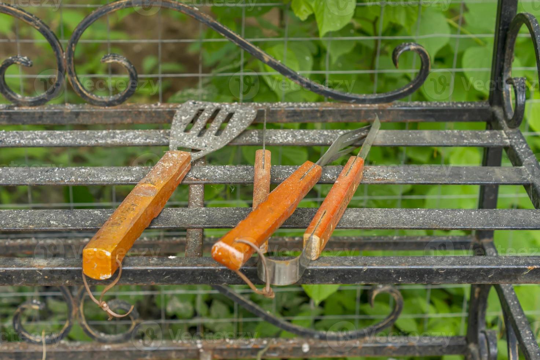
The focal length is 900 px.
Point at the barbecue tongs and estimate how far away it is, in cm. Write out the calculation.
Position in the image: (287, 206)
Opposite edges: (232, 269), (378, 128)
Size in the image = sqrt((378 - 232)^2 + (269 - 128)^2) = 203 px
Actual size ≈ 23.4 cm
Distance from the camera = focal length * actual size / size in the image = 900 * 23.4 / 203 = 103.7 cm
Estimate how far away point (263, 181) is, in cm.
114.7
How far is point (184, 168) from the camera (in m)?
1.195
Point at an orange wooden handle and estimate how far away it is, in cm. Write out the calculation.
Position in the image: (134, 215)
Opposite edges: (85, 274), (185, 152)
Size in the image = sqrt((185 - 85)^2 + (274 - 152)^2) = 158 px
Actual size ≈ 18.5 cm
Distance from the camera = focal length * actual size / size in the image = 900 * 18.5 / 158 = 105.4 cm
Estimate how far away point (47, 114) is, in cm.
142.2
